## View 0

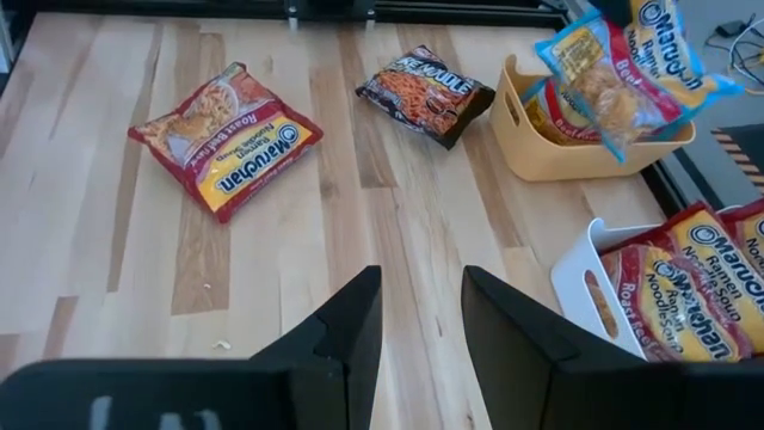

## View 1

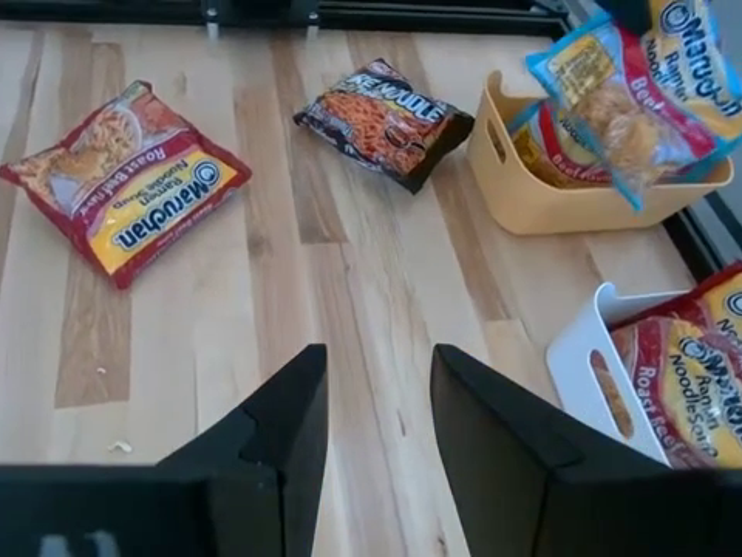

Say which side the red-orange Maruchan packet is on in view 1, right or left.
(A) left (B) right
(A) left
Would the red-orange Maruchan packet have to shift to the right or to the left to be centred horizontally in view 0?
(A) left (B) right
(B) right
